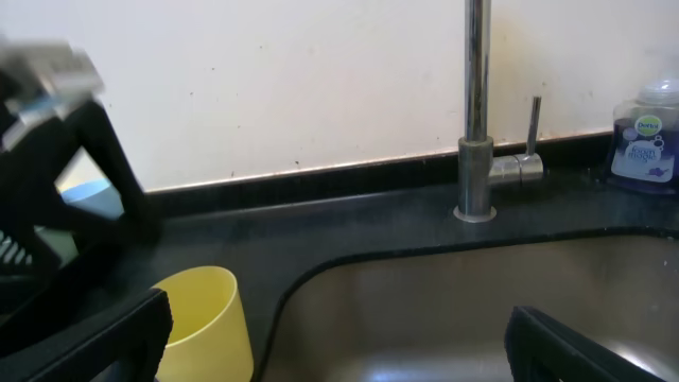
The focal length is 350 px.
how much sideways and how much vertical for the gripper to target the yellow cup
3.3 in to the left; 4.6 in down.
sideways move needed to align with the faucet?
6.1 in to the right.
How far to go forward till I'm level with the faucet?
~10.7 in.
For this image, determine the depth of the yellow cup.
~8.7 in.
